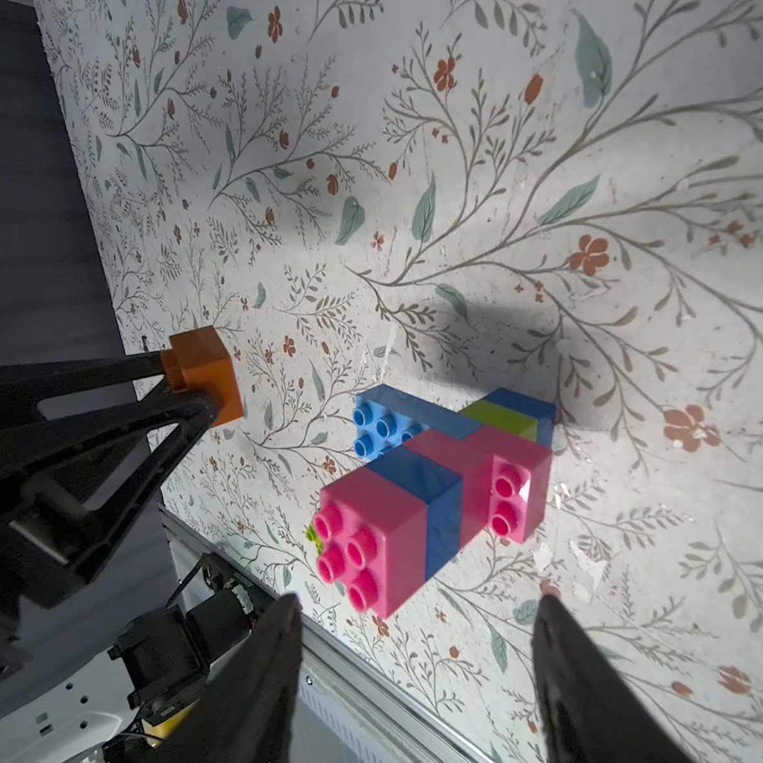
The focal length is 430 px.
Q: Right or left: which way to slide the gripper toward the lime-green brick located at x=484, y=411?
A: Right, judging by the image.
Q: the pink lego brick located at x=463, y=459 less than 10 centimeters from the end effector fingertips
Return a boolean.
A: True
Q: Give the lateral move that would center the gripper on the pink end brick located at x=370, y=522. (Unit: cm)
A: Estimate: 1.6 centimeters to the left.
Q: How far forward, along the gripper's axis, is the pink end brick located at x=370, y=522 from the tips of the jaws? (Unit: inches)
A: About 1.3 inches along the axis.
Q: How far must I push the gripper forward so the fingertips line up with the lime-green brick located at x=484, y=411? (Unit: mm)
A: Around 106 millimeters forward.
